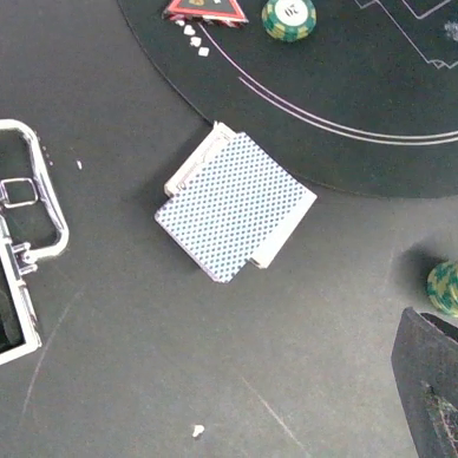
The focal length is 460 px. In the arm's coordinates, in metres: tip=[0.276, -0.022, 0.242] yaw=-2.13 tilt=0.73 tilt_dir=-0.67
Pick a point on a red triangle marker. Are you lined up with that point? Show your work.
Red triangle marker: at (207, 0)
Where the gripper would land if lowered vertically: (150, 318)
Offset right in the picture ≈ 0.038 m
Offset up in the picture ≈ 0.246 m
Picture right, in the arm's axes = (cos(yaw), sin(yaw)) = (cos(-2.13), sin(-2.13)) = (-0.531, -0.848)
Picture up, in the arm's axes = (-sin(yaw), cos(yaw)) = (0.848, -0.531)
Move = offset right × picture right + offset up × picture up = 0.038 × (-0.531, -0.848) + 0.246 × (0.848, -0.531) = (0.188, -0.163) m
Goal = tip + move = (0.276, -0.022) + (0.188, -0.163) = (0.464, -0.185) m
Length of the move = √(0.188² + (-0.163)²) = 0.249 m
Lined up (within 0.02 m)? 0.249 ≥ 0.02, so no
